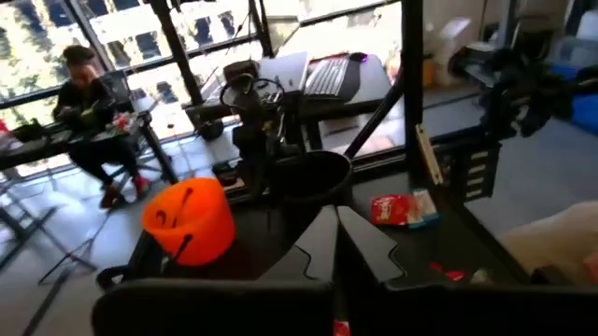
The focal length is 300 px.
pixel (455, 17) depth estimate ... 2.98 metres.
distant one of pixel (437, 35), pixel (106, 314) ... Pixel (437, 35).
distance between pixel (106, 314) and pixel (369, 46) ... 3.58 metres.
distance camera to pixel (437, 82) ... 3.29 metres.
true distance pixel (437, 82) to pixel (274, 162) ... 3.25 metres.
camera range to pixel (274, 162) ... 0.59 metres.
